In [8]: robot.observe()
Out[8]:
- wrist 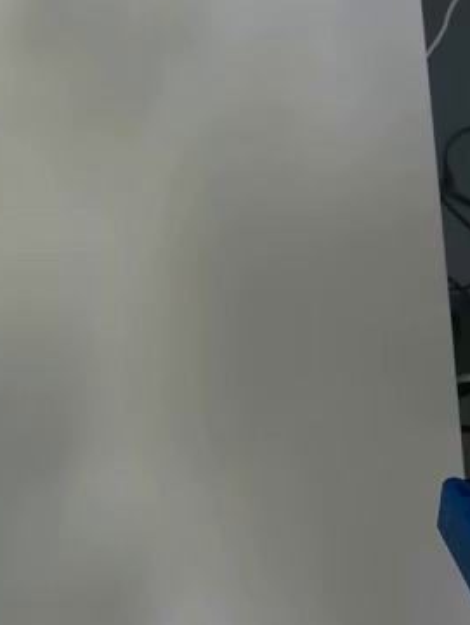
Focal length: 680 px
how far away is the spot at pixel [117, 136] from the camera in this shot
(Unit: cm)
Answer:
57.7
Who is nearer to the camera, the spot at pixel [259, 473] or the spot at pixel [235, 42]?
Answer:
spot at pixel [259, 473]
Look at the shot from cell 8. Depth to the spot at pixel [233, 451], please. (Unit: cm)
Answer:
46.0
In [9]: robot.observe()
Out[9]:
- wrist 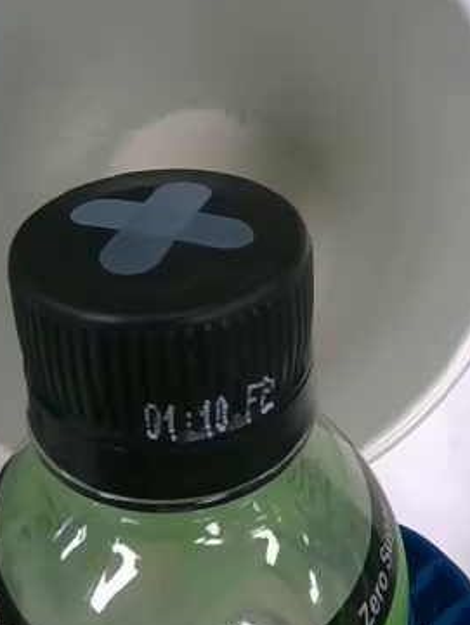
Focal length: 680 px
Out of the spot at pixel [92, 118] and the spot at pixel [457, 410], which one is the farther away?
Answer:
spot at pixel [457, 410]
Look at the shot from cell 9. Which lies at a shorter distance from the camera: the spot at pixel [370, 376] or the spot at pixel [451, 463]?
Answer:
spot at pixel [370, 376]
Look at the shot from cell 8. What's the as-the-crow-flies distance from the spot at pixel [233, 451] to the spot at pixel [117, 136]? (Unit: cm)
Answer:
28.9
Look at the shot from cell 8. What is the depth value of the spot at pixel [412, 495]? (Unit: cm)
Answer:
45.9
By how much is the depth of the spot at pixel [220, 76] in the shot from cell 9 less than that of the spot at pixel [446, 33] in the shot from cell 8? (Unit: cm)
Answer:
142.9
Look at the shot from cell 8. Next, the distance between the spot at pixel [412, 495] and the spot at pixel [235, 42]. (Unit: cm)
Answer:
43.5
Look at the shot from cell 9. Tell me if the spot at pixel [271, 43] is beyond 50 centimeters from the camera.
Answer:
no
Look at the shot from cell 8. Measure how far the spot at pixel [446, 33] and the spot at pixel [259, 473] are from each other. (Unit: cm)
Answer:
167.5
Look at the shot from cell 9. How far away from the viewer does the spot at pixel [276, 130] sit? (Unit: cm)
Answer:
41.3
